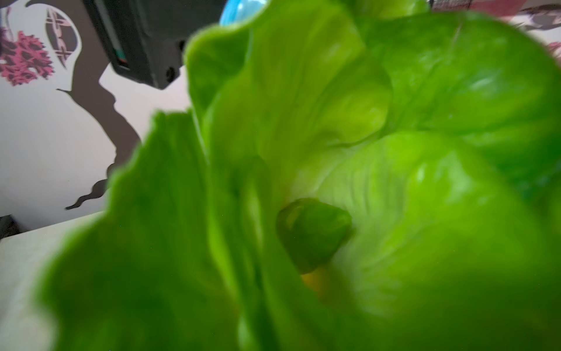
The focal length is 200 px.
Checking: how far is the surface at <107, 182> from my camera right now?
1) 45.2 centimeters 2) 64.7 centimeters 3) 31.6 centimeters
1
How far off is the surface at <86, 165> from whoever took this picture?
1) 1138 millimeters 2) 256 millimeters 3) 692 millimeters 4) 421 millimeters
4
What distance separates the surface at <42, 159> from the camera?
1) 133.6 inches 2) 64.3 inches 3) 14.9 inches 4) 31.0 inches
3
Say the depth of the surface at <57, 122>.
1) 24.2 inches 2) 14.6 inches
2
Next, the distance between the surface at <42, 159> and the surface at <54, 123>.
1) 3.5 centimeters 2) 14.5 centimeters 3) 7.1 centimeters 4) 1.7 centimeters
3
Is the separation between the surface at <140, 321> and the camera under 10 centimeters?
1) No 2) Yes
2
